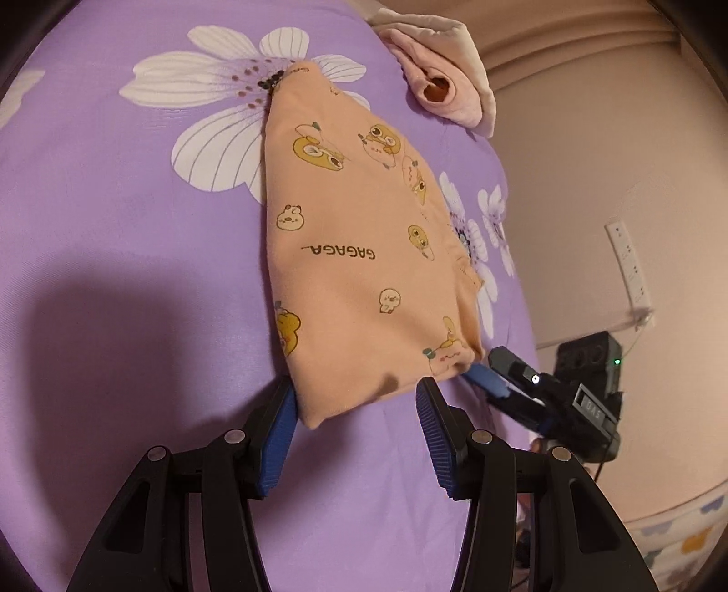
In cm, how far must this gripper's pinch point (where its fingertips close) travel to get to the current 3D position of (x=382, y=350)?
2.0

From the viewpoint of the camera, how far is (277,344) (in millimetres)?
116

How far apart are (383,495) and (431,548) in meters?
0.082

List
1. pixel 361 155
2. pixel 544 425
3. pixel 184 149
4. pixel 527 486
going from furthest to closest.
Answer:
pixel 544 425 > pixel 361 155 > pixel 184 149 > pixel 527 486

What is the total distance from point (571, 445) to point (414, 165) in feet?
0.967

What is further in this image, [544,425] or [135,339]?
[544,425]

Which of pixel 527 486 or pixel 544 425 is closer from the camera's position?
pixel 527 486

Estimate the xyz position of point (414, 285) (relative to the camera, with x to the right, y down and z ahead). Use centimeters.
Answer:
(2.9, -1.6, 15.9)

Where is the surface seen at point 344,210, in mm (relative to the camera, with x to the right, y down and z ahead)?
(-10, -52, 135)

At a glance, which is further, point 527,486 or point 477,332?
point 477,332

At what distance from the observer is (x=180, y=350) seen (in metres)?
0.084

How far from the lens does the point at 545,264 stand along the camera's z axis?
3.024ft

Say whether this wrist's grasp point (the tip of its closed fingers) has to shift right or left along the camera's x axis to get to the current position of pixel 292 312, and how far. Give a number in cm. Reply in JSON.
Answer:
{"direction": "left", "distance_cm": 2.8}

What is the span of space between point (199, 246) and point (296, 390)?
0.071 metres

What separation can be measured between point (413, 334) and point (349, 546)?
0.120 meters

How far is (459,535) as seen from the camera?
0.576 ft

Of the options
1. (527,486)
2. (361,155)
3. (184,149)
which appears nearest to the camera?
(527,486)

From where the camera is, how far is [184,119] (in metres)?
0.102

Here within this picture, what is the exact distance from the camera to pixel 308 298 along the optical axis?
0.112 meters

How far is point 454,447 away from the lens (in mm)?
74

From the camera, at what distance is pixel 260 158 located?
138mm

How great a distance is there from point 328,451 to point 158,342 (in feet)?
0.282

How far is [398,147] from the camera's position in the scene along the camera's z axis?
0.220 m

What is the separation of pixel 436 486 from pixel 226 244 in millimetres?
200

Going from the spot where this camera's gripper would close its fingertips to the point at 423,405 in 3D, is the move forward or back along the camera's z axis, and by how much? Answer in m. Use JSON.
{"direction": "back", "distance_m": 0.023}

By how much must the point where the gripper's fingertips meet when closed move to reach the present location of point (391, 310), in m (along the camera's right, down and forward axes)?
(0.015, -0.036, 0.009)

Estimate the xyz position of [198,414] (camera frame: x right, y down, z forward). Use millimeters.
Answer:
(-58, 36, 82)
